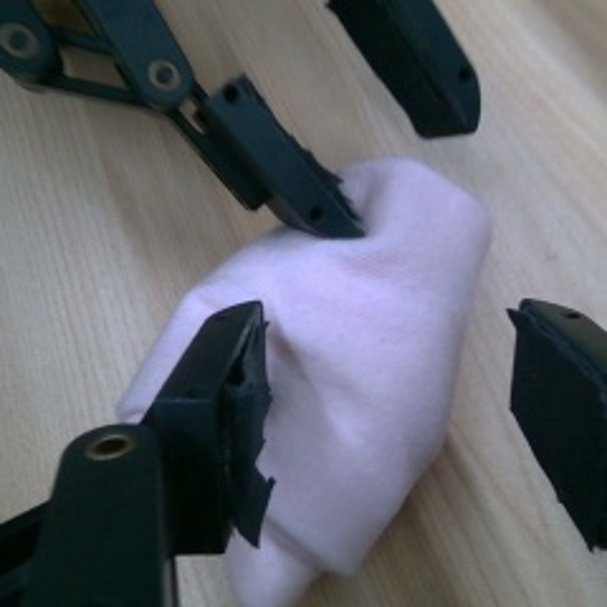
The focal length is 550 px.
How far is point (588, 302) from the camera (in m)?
0.142
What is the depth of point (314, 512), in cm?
8.3
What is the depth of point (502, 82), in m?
0.172
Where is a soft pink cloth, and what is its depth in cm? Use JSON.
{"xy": [367, 297], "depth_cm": 9.9}
